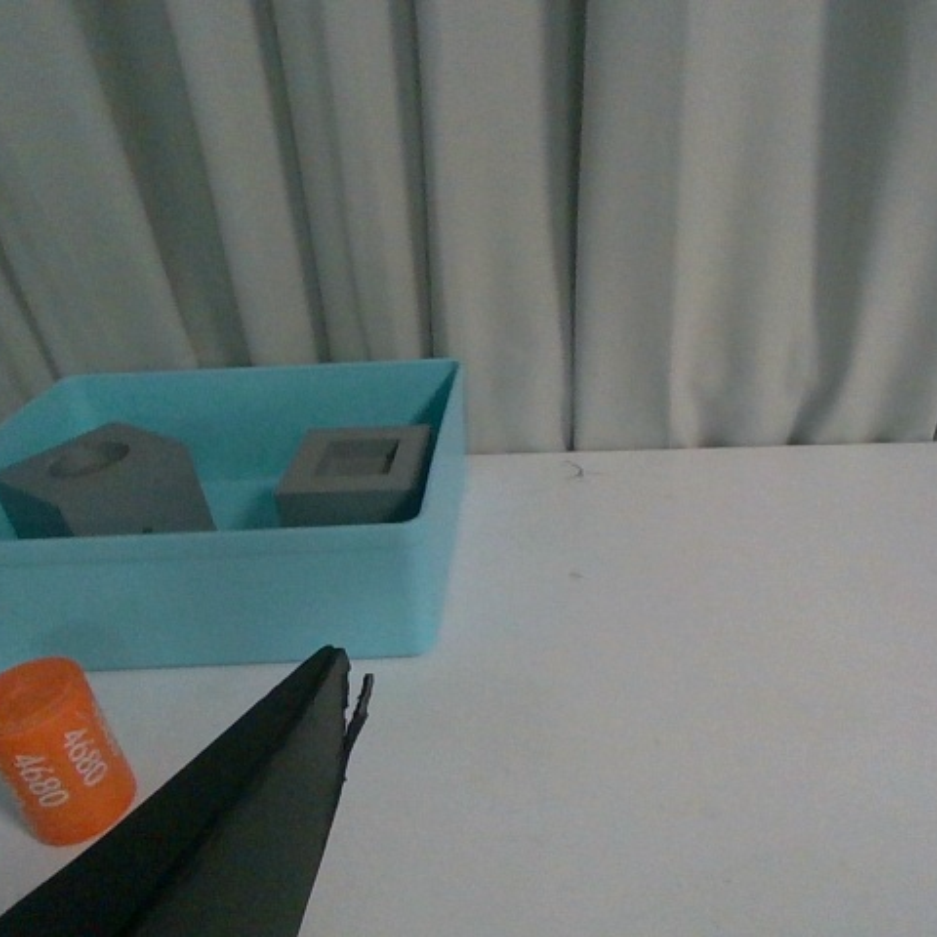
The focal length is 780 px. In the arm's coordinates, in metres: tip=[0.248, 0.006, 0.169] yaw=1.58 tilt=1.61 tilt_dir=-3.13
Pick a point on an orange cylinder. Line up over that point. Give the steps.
Orange cylinder: at (51, 775)
Spot straight below the gripper: below the image
Offset right in the image: about -0.251 m
Offset up in the image: about 0.169 m
Image right, in the arm's axes = (cos(yaw), sin(yaw)) = (cos(1.58), sin(1.58)) = (-0.009, 1.000)
Image up, in the arm's axes = (-sin(yaw), cos(yaw)) = (-1.000, -0.009)
Move = offset right * image right + offset up * image up = -0.251 * (-0.009, 1.000) + 0.169 * (-1.000, -0.009) = (-0.167, -0.253) m
Target = tip + move = (0.248, 0.006) + (-0.167, -0.253) = (0.081, -0.247) m
Distance to move = sqrt((-0.167)^2 + (-0.253)^2) = 0.303 m
Lined up to begin with (within 0.02 m)? 0.303 >= 0.02, so no
